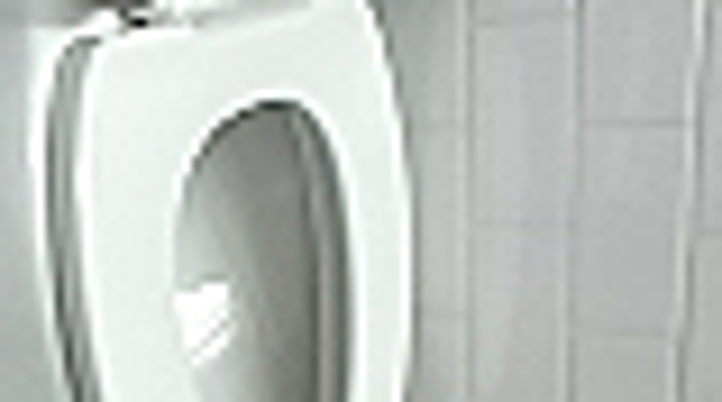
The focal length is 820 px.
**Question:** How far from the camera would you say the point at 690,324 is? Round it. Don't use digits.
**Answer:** sixty-one centimetres

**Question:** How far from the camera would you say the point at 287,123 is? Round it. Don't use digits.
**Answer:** fifty-three centimetres

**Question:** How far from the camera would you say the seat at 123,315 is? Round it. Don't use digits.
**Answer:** thirty-six centimetres

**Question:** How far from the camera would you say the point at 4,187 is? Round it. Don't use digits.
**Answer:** thirty-four centimetres

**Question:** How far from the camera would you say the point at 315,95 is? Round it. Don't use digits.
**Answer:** fifty centimetres

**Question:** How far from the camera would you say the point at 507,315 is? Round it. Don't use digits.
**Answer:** sixty-six centimetres

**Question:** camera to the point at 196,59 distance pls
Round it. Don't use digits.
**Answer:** forty-one centimetres

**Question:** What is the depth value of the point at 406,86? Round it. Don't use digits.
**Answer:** sixty-seven centimetres

